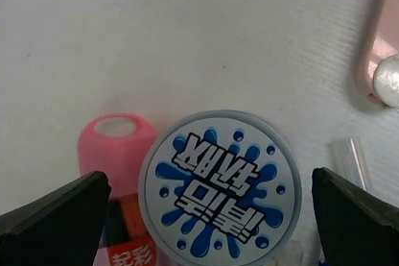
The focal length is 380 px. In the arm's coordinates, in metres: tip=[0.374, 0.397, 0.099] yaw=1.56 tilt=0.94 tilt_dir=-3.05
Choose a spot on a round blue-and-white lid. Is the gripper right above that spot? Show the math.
Round blue-and-white lid: pixel (221, 193)
Going straight down, the gripper lands at: (209, 177)
Offset right in the picture ≈ 0.006 m
Offset up in the picture ≈ -0.005 m
Picture right, in the arm's axes = (cos(yaw), sin(yaw)) = (cos(1.56), sin(1.56)) = (0.011, 1.000)
Picture up, in the arm's axes = (-sin(yaw), cos(yaw)) = (-1.000, 0.011)
Move = offset right × picture right + offset up × picture up = 0.006 × (0.011, 1.000) + (-0.005) × (-1.000, 0.011) = (0.005, 0.006) m
Goal = tip + move = (0.374, 0.397) + (0.005, 0.006) = (0.379, 0.403) m
Length of the move = √(0.005² + 0.006²) = 0.008 m
Lined up (within 0.02 m)? 0.008 < 0.02, so yes
